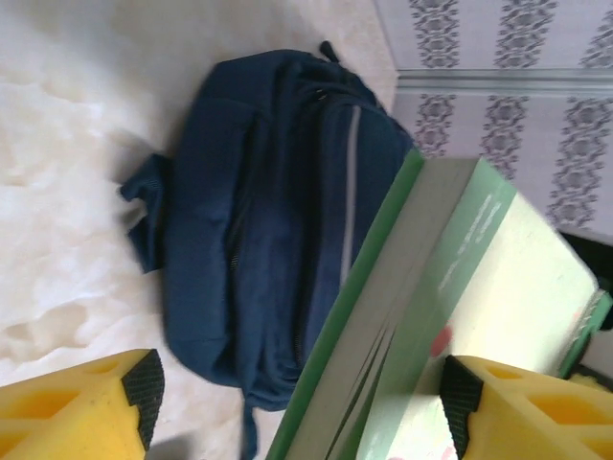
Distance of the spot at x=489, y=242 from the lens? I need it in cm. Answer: 9.4
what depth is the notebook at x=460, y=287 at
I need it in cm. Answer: 9.2
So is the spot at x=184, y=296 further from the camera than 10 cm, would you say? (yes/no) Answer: yes
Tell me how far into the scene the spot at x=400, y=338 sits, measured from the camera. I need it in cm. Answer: 8.5
